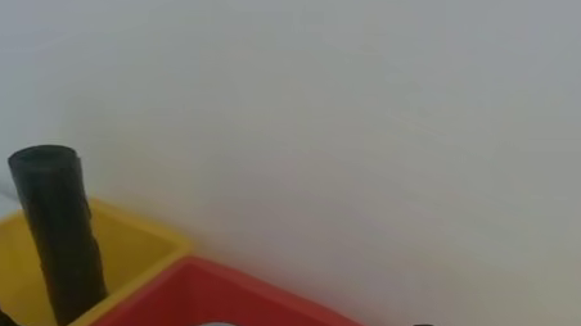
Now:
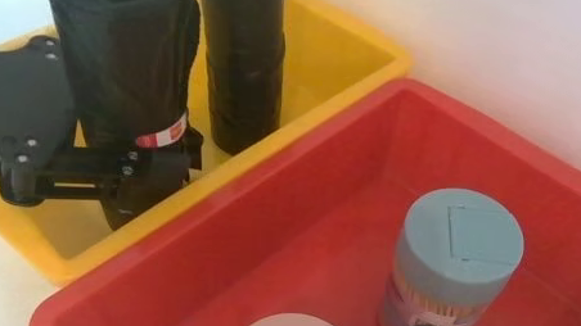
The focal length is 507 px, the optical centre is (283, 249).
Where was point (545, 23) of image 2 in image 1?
[263, 211]
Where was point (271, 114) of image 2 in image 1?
[98, 297]
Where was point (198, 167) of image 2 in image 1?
out of view
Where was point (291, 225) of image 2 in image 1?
out of view
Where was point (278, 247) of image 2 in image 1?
out of view
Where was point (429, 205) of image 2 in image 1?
out of view
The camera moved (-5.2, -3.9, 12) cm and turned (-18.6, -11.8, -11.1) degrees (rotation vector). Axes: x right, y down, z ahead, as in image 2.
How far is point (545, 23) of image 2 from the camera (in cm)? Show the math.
Match in image 1: (263, 211)
Lens distortion: small
Corrected for the turn = (263, 211) rotated by (18.6, 11.8, 11.1) degrees = (397, 41)
Parallax in x = 397 - 545 = -148 px
Pixels from centre = 397 - 283 = 114 px
Depth = (focal length * move right - pixels from centre * move ahead) / parallax = (507 * (-5.2) - 114 * 12) / (-148) = (-2636.4 - 1368) / (-148) = -4004.4 / (-148) = 27.1 cm
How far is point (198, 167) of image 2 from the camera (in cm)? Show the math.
Match in image 1: out of view, so can't triangulate
Depth: about 30.1 cm
